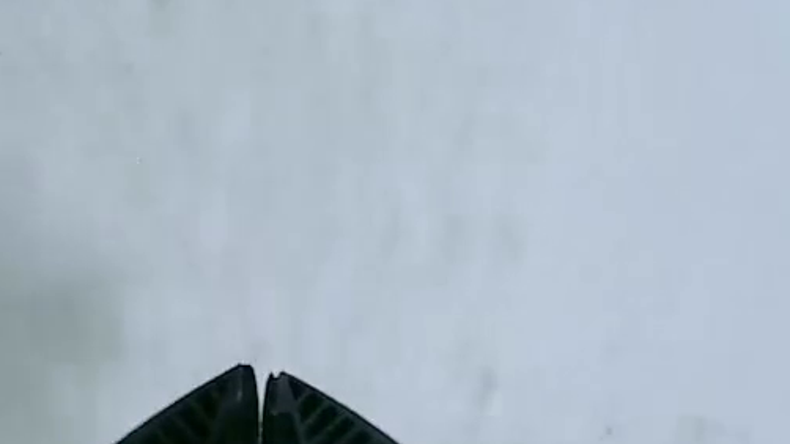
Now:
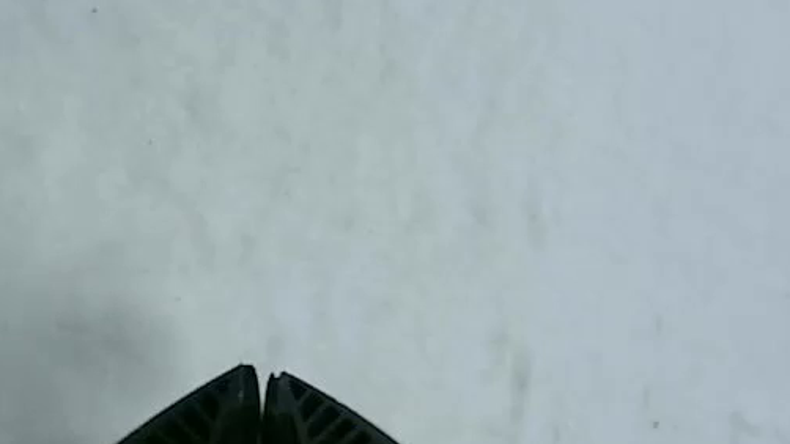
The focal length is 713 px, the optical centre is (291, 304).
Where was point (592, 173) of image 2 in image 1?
[558, 192]
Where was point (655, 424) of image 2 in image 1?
[610, 430]
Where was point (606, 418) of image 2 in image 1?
[564, 423]
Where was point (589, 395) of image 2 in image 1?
[548, 402]
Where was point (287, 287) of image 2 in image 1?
[263, 295]
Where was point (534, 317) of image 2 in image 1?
[498, 327]
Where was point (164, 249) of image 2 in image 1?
[148, 258]
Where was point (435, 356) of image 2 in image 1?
[402, 363]
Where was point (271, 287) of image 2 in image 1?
[249, 295]
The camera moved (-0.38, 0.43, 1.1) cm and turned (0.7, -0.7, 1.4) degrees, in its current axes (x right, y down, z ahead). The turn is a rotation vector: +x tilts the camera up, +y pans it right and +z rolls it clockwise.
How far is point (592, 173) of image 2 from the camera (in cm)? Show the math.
Match in image 1: (558, 192)
Lens distortion: small
With the camera's turn undone = (558, 192) rotated by (-0.7, 0.7, -1.4) degrees = (565, 194)
Disparity in x = 565 - 592 = -27 px
Pixels from centre = 565 - 291 = 274 px
Depth = (focal length * move right - pixels from centre * move ahead) / disparity = (713 * (-0.38) - 274 * 1.1) / (-27) = (-270.94 - 301.4) / (-27) = -572.34 / (-27) = 21.2 cm
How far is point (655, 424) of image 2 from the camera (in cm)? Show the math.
Match in image 1: (610, 430)
Lens distortion: small
With the camera's turn undone = (610, 430) rotated by (-0.7, 0.7, -1.4) degrees = (624, 432)
Disparity in x = 624 - 655 = -31 px
Pixels from centre = 624 - 291 = 333 px
Depth = (focal length * move right - pixels from centre * move ahead) / disparity = (713 * (-0.38) - 333 * 1.1) / (-31) = (-270.94 - 366.3) / (-31) = -637.24 / (-31) = 20.6 cm
